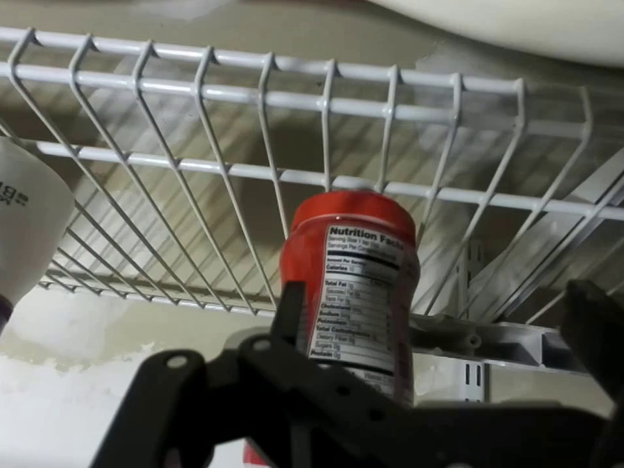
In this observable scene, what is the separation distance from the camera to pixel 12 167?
232 mm

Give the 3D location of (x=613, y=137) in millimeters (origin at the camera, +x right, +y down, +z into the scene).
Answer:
(115, -37, 173)

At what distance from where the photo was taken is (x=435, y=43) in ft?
2.08

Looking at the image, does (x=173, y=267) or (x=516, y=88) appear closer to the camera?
(x=516, y=88)

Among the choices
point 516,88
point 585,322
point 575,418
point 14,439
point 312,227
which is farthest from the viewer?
point 14,439

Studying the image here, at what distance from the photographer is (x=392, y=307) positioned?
0.667ft

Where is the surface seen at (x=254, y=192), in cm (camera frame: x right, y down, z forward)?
(-6.5, -4.7, 55.6)

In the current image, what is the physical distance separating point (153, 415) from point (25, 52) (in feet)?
0.60

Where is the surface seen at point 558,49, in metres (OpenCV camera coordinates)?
(0.170, -0.127, 0.318)

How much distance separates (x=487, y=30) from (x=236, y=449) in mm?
396

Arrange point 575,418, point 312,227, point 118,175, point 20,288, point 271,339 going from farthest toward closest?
point 118,175 > point 20,288 > point 312,227 > point 271,339 > point 575,418

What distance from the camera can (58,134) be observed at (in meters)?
0.23

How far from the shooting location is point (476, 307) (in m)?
0.38

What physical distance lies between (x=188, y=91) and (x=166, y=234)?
14.30 inches

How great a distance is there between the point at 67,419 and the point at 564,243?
1.454 feet

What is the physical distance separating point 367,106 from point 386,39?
51.5 cm

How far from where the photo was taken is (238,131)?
1.953 feet

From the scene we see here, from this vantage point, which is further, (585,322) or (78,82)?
(78,82)

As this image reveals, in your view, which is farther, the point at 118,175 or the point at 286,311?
the point at 118,175

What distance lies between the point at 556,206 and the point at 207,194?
413 mm

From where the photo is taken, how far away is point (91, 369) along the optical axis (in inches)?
18.55

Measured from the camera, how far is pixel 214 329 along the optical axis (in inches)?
18.82

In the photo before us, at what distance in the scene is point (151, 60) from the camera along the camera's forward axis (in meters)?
0.20
